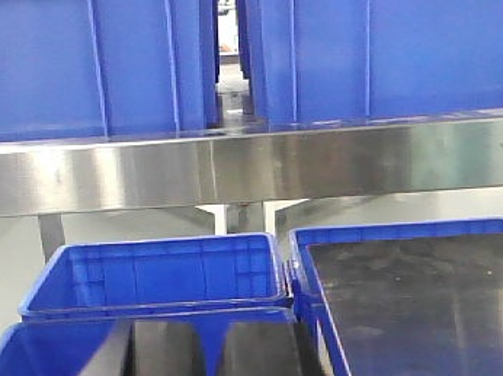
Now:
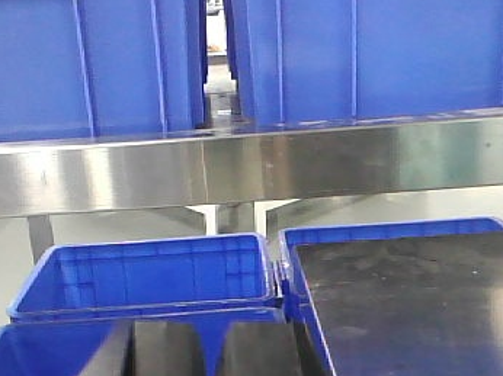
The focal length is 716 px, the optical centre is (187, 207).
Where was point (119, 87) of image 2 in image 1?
[133, 87]
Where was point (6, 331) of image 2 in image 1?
[18, 329]
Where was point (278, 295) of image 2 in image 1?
[289, 295]
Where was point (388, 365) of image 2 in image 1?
[403, 365]
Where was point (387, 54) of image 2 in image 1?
[401, 54]
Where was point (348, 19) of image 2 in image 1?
[362, 19]
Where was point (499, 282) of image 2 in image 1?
out of view
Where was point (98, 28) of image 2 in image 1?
[111, 27]
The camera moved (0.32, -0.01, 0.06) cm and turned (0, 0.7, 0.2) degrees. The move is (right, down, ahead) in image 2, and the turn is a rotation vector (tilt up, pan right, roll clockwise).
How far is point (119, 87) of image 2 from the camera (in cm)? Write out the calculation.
Same point in image 1: (133, 87)
Lens distortion: small
Without the rotation = (133, 87) rotated by (0, -0.7, -0.2) degrees = (124, 87)
Disparity in x = 124 - 119 = 5 px, too small to triangulate
Depth by eye ≈ 63.9 cm
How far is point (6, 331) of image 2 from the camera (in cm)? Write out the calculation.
Same point in image 1: (18, 329)
Lens distortion: small
Without the rotation = (18, 329) rotated by (0, -0.7, -0.2) degrees = (9, 330)
Disparity in x = 9 - 6 = 3 px, too small to triangulate
Depth by eye ≈ 104.0 cm
